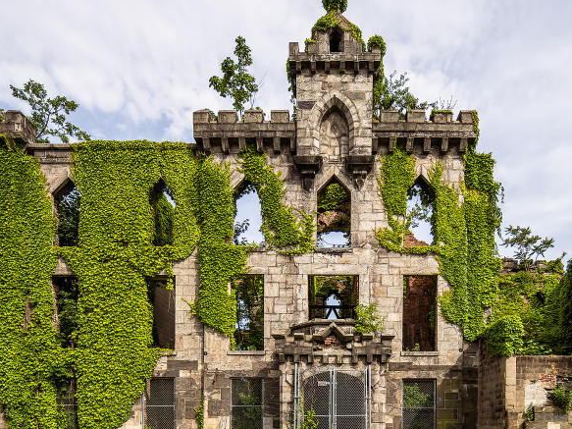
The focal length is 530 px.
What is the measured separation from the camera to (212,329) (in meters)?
18.6

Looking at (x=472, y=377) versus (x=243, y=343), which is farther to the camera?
(x=243, y=343)

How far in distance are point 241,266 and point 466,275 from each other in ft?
26.3

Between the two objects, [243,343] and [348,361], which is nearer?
[348,361]

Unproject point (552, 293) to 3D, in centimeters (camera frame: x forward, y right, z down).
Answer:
(2257, 1199, 352)

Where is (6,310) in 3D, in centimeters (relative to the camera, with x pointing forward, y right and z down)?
(1938, -978, 340)

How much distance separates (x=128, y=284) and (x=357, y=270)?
26.8ft

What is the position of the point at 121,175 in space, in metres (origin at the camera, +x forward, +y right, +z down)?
(19.98, -6.00, -1.43)

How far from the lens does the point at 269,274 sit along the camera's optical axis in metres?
18.9

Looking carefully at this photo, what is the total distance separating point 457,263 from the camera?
18.2m

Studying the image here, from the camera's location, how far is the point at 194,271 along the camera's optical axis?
19.1m

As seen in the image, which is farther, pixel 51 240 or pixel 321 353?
pixel 51 240

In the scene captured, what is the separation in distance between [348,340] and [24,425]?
1160 cm

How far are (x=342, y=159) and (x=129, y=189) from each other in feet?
25.9

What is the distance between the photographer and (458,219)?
60.8ft

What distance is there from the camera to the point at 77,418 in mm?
18671

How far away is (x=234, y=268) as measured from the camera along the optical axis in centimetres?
1879

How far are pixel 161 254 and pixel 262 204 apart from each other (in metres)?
4.01

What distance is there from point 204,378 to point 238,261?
4.16 meters

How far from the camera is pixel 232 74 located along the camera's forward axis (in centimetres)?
3024

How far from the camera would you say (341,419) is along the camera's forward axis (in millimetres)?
15756
